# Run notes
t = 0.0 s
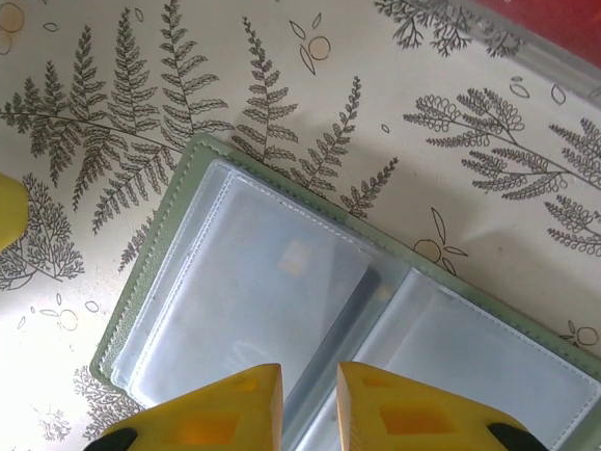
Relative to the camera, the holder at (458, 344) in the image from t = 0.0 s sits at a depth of 0.12 meters.
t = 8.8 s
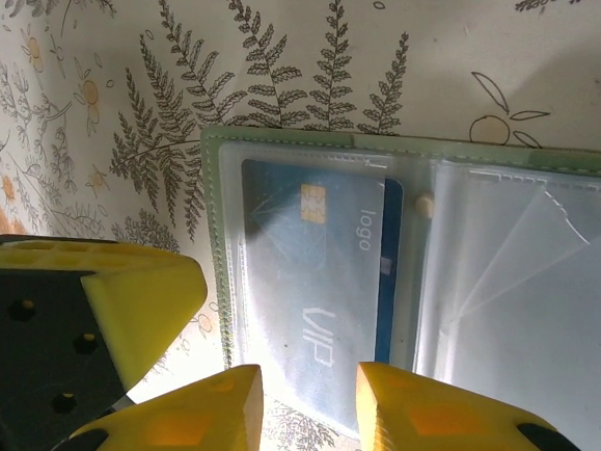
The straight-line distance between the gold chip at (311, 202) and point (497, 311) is 0.06 meters.
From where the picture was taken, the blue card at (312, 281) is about 0.12 meters away.
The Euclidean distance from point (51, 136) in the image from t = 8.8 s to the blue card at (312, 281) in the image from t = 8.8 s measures 0.20 meters.
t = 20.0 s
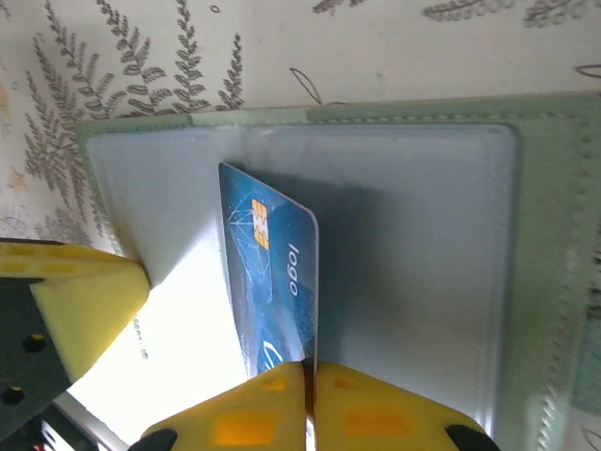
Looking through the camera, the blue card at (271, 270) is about 0.10 meters away.
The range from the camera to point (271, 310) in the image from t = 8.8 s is 0.14 meters.
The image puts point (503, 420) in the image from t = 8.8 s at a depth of 0.06 meters.
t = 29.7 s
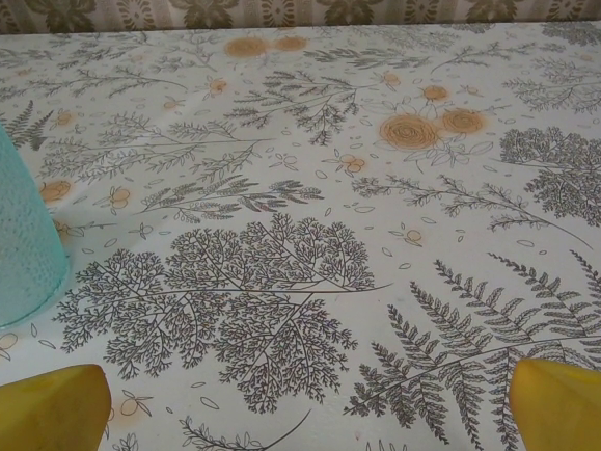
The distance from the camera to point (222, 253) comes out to 0.22 meters.
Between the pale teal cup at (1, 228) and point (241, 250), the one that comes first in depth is the pale teal cup at (1, 228).
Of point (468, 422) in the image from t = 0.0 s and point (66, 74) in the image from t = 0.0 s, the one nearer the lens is point (468, 422) in the image from t = 0.0 s.
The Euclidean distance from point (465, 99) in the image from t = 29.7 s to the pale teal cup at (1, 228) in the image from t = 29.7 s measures 0.30 meters.
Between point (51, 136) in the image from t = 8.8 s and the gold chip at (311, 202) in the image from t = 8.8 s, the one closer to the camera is the gold chip at (311, 202) in the image from t = 8.8 s.
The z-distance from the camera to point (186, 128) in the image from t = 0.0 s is 0.14 meters.
